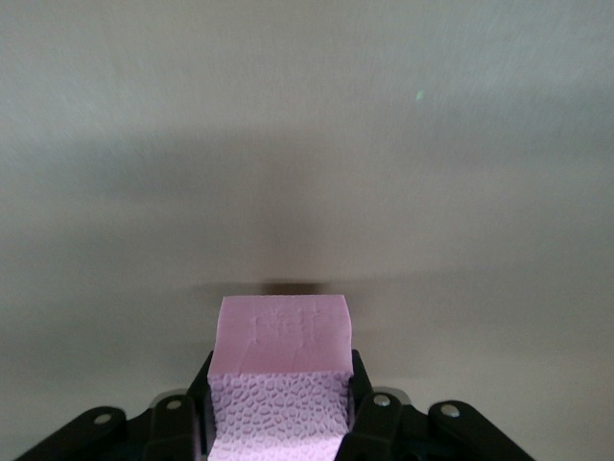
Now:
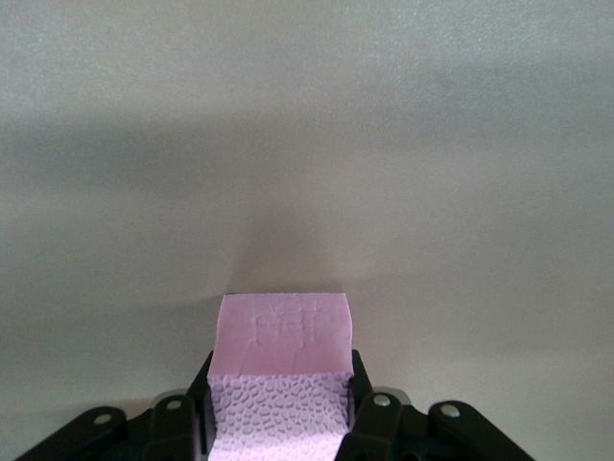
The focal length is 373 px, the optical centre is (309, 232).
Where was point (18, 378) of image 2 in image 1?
[73, 406]
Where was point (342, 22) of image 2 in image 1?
[339, 149]
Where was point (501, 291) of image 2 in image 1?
[472, 357]
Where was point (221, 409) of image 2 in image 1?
moved
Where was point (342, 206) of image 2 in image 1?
[338, 283]
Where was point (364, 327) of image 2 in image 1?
hidden
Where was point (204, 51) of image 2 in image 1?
[234, 167]
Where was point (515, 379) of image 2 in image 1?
hidden
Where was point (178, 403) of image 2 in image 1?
on the gripper
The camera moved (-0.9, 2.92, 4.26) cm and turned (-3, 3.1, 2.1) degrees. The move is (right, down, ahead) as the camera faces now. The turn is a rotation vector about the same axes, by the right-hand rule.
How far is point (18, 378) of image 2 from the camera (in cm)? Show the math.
Same point in image 1: (73, 406)
Lens distortion: small
Corrected for the turn = (73, 406) rotated by (3, -3.1, -2.1) degrees = (56, 397)
Disparity in x = 56 - 18 = 38 px
Pixels from centre = 56 - 309 = -253 px
Depth = (focal length * move right - pixels from centre * move ahead) / disparity = (373 * (-0.9) - (-253) * 4.26) / 38 = (-335.7 - (-1077.78)) / 38 = 742.08 / 38 = 19.5 cm
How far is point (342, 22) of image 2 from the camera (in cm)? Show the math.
Same point in image 1: (339, 149)
Lens distortion: small
Corrected for the turn = (339, 149) rotated by (3, -3.1, -2.1) degrees = (316, 128)
Disparity in y = 128 - 22 = 106 px
Pixels from centre = 128 - 232 = -104 px
Depth = (focal length * move down - pixels from centre * move ahead) / disparity = (373 * 2.92 - (-104) * 4.26) / 106 = (1089.16 - (-443.04)) / 106 = 1532.2 / 106 = 14.5 cm
